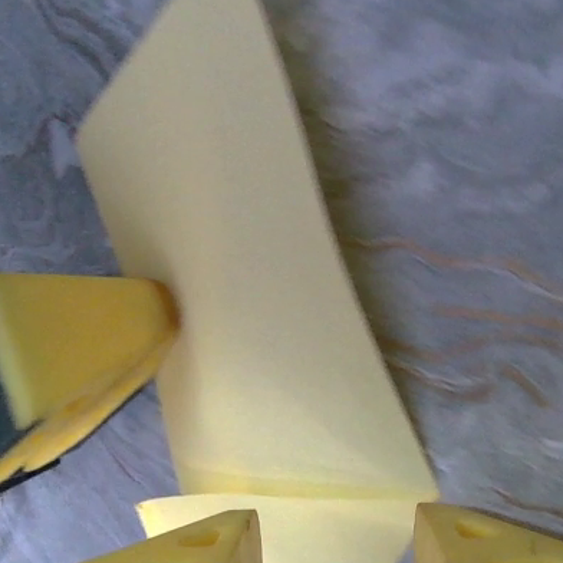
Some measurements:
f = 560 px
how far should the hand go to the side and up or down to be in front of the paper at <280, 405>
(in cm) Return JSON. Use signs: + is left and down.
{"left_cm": 1.2, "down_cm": -0.2}
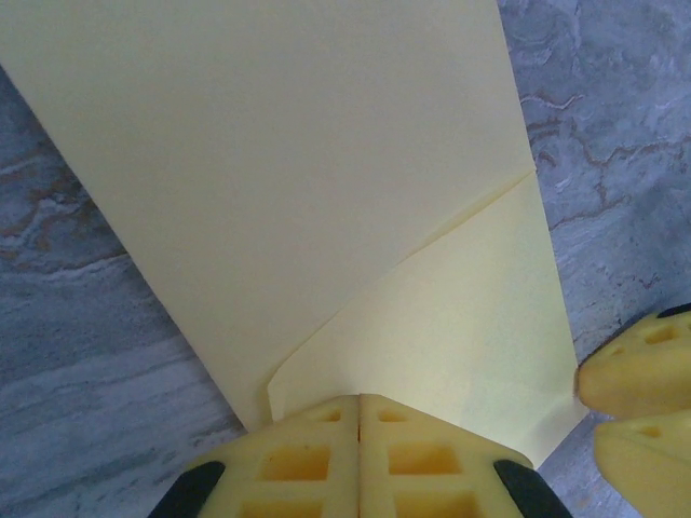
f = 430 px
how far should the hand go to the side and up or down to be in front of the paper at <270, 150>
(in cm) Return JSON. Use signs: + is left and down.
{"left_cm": 1.6, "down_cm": -5.6}
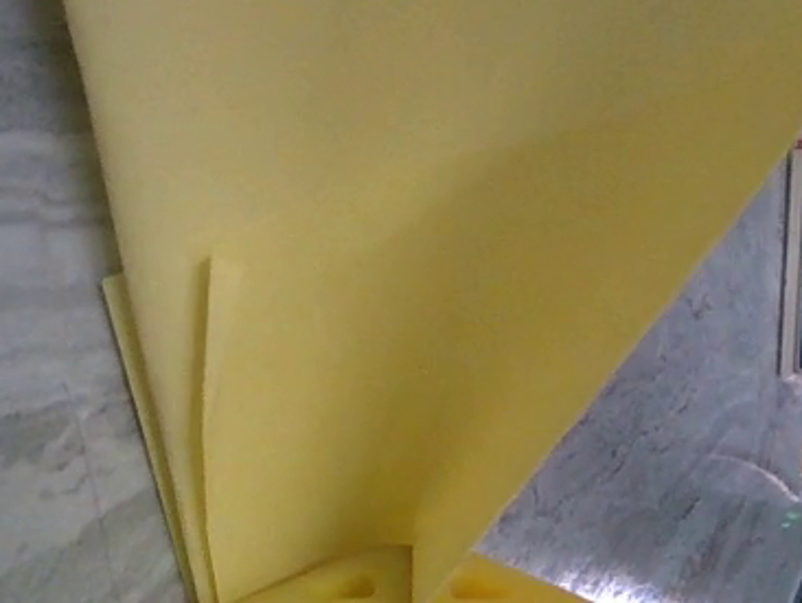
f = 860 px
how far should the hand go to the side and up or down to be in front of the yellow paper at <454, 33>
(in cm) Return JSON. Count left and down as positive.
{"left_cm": -0.4, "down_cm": -5.8}
